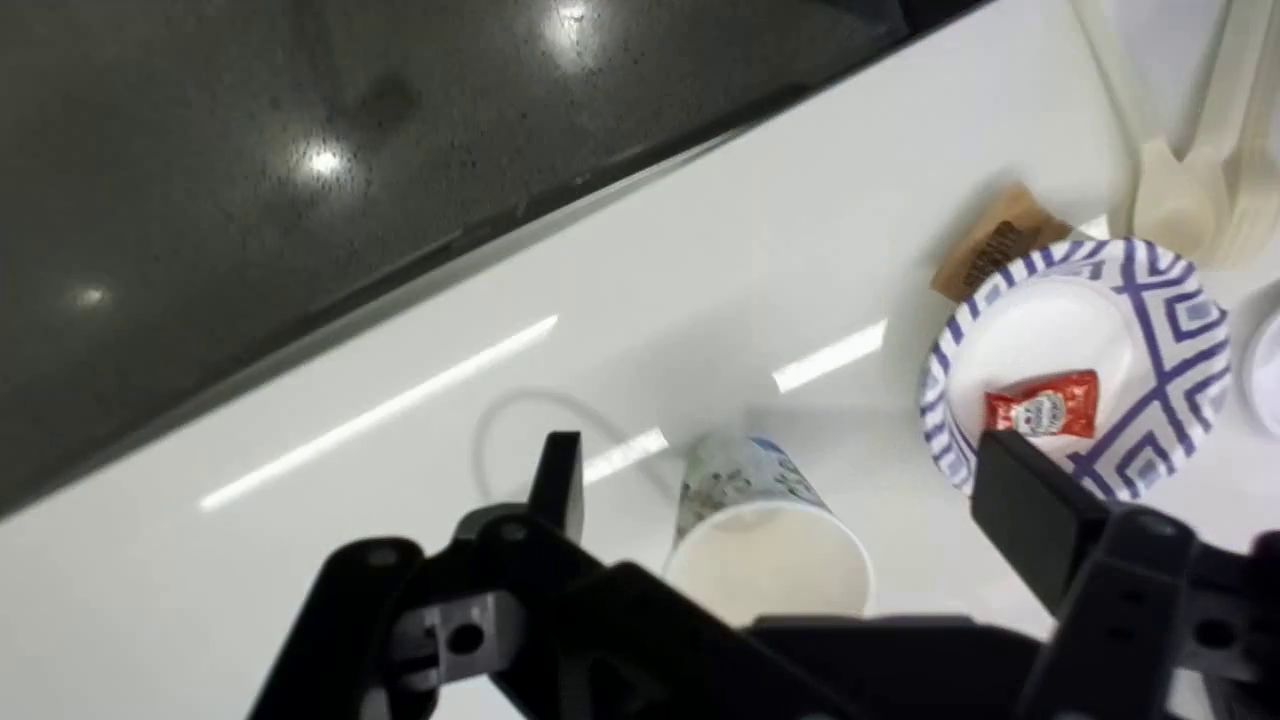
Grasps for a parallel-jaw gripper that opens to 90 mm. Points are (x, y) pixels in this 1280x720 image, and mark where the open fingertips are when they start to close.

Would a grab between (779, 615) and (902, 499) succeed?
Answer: Yes

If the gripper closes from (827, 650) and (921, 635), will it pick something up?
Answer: No

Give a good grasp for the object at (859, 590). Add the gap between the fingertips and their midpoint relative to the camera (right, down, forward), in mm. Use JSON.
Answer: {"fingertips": [[719, 630], [874, 520]], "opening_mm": 89, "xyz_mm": [69, 97, 335]}

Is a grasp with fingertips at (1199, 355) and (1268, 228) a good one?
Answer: No

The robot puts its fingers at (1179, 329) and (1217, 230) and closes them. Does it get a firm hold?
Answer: No

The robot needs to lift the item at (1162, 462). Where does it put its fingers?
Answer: [[1066, 322], [1123, 190]]

